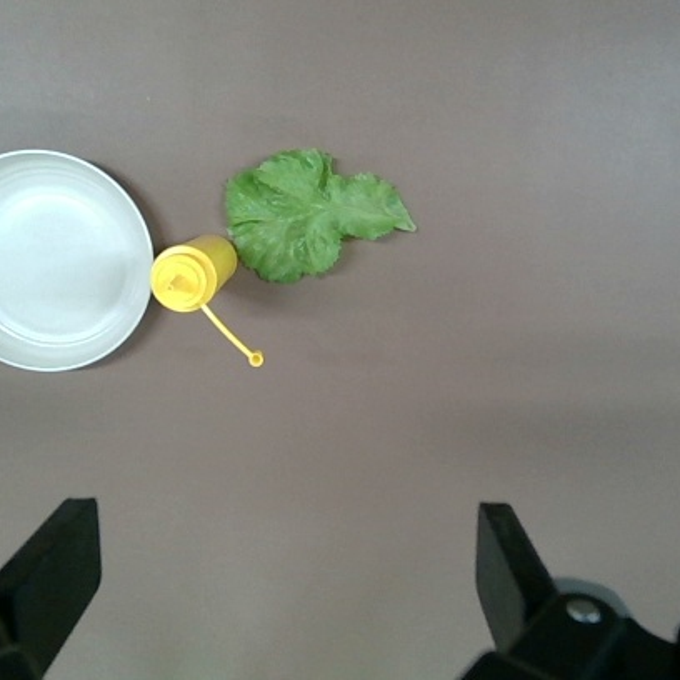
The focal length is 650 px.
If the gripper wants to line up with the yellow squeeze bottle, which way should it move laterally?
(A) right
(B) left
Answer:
(B) left
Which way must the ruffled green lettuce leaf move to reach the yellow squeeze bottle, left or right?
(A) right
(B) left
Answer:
(B) left
